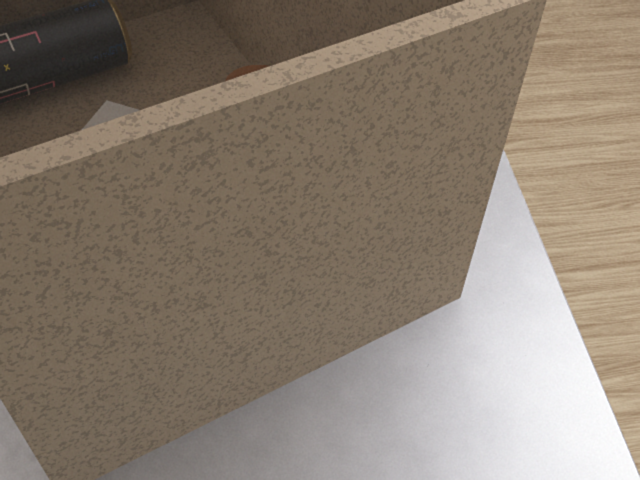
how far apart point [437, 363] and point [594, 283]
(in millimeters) 900 mm.
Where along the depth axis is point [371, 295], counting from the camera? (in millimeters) 432 mm.
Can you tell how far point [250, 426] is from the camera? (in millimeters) 438 mm.
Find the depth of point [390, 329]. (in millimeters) 476 mm.
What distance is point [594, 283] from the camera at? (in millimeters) 1283 mm.
